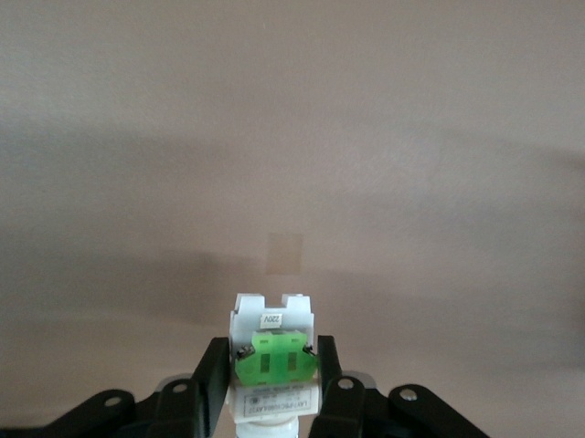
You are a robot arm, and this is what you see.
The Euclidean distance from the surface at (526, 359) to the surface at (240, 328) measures 26.2 cm.
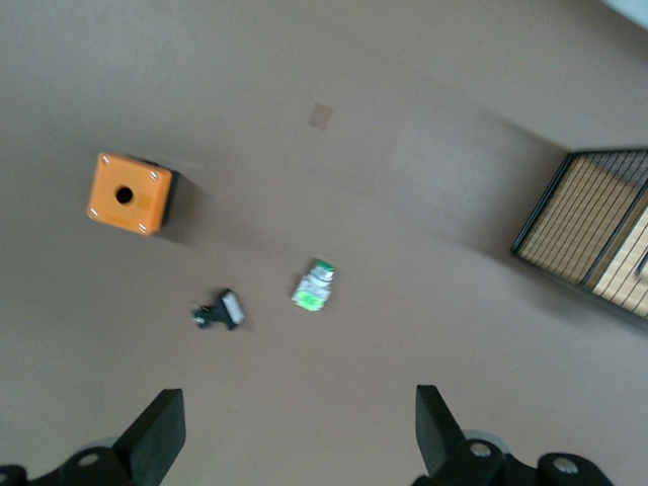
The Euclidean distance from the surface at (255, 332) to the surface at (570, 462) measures 49.9 cm.
